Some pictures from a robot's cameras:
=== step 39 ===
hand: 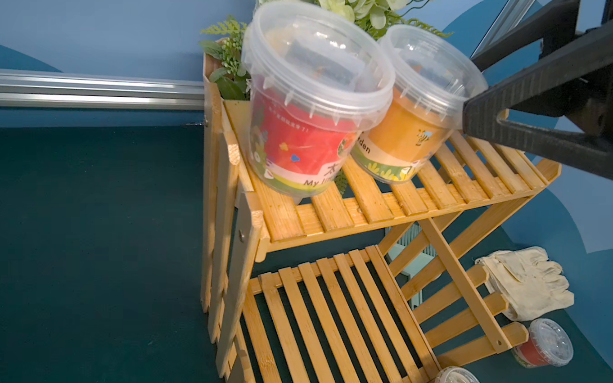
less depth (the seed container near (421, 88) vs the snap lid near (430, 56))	seed container
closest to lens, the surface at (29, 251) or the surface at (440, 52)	surface at (440, 52)
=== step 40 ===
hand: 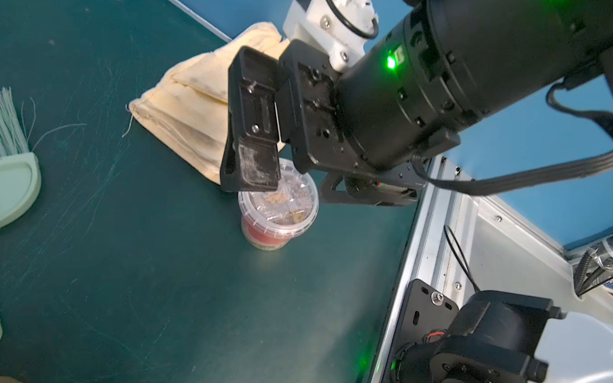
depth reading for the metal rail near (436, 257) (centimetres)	35.9
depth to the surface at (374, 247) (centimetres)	34.4
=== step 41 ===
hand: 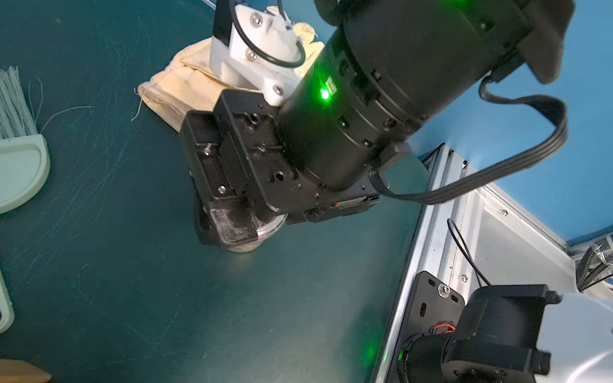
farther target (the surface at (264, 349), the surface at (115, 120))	surface at (115, 120)
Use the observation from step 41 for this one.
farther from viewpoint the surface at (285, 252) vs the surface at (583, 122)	surface at (583, 122)
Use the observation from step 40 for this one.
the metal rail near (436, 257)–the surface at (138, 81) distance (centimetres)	38.1
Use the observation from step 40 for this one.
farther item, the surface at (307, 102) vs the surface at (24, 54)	surface at (24, 54)
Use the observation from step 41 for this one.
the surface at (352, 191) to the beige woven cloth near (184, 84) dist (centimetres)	23.3
